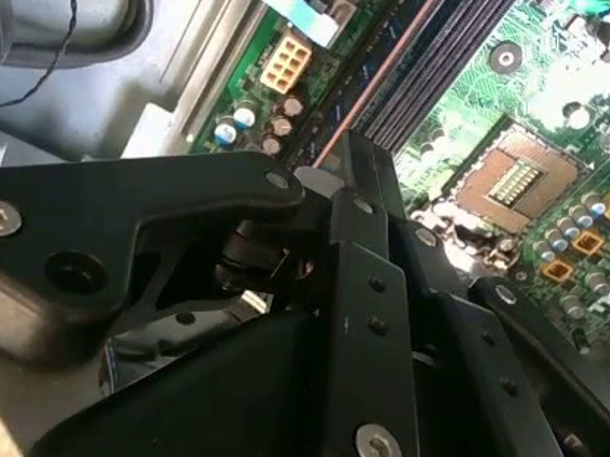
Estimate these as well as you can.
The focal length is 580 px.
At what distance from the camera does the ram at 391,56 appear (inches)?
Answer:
About 6.7 inches from the camera.
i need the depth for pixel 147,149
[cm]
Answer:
Maybe 23.2 centimetres.
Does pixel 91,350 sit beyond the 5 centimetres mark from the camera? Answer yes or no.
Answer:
Yes.
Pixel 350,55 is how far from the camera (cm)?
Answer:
Depth: 19.6 centimetres.
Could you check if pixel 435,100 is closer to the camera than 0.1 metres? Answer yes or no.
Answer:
No.
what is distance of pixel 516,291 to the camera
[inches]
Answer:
4.6 inches.
